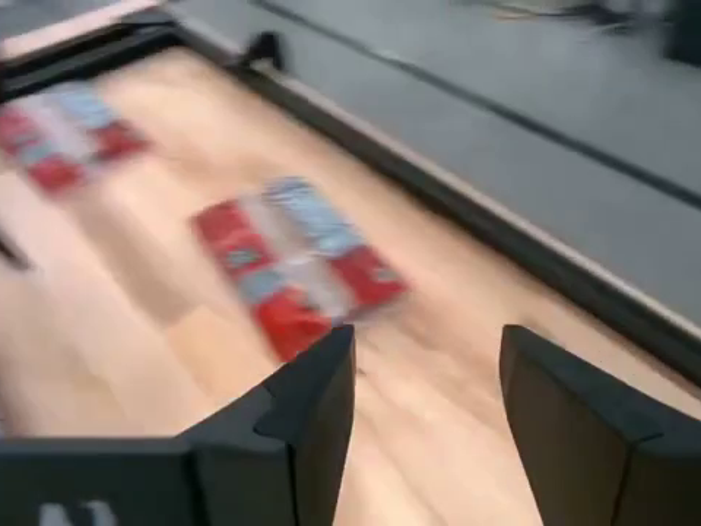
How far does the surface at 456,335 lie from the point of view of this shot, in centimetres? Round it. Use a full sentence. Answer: The range from the camera to the surface at 456,335 is 33cm.
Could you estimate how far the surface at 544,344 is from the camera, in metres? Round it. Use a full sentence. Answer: The distance from the camera to the surface at 544,344 is 0.09m.
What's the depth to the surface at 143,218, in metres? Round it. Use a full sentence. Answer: The surface at 143,218 is at a depth of 0.42m.
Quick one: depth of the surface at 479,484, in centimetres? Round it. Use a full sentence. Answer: From the lens, the surface at 479,484 is about 26cm away.
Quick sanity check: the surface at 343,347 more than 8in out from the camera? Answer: no
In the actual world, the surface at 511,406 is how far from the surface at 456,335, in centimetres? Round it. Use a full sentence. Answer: As the crow flies, the surface at 511,406 to the surface at 456,335 is 24cm.
